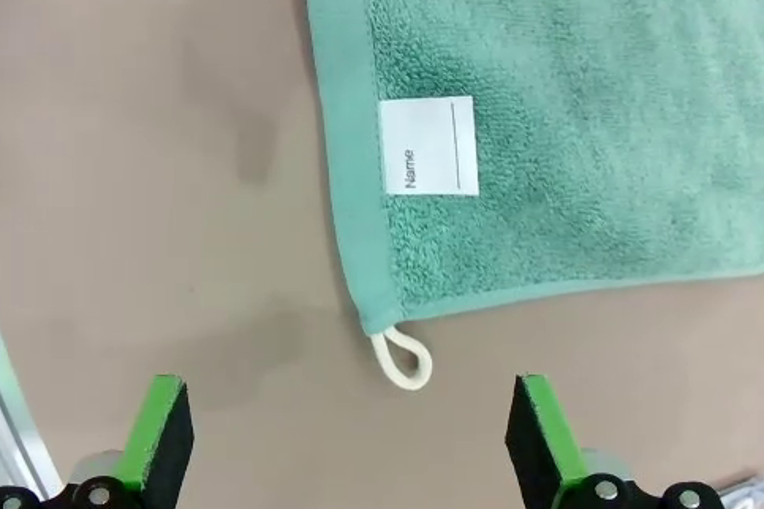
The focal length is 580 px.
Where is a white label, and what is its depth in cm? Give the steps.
Pixel: (429, 146)
Opposite edges: (426, 99), (431, 195)
Size in the image = √((431 - 426)² + (195 - 99)²) = 96 px
Actual size ≈ 3.3 cm
Distance = focal length × actual size / size in the image = 580 × 3.3 / 96 = 19.9 cm
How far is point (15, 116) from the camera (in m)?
0.17
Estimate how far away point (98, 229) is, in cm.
19.1
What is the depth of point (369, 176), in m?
0.19
